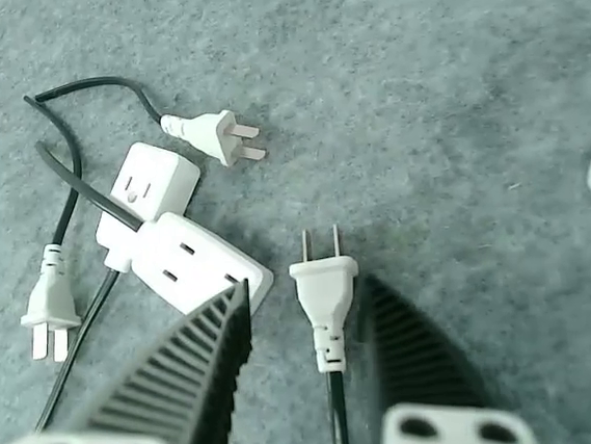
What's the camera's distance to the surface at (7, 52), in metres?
0.309 metres from the camera.
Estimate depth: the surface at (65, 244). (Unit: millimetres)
About 226 millimetres from the camera.
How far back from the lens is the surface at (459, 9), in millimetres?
I'd say 186 millimetres.
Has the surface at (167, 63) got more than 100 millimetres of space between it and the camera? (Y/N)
Y
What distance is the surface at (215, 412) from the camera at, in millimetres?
Looks like 89 millimetres.
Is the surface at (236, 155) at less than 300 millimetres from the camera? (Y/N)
Y
